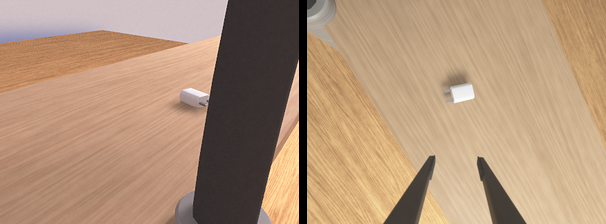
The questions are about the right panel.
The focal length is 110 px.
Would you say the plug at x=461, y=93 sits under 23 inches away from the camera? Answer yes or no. Yes.
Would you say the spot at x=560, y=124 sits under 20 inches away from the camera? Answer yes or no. Yes.
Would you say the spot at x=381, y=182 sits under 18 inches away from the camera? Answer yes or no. No.
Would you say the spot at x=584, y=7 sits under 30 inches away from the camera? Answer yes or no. No.
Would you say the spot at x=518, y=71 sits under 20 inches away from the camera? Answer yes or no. Yes.
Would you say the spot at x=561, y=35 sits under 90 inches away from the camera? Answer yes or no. Yes.
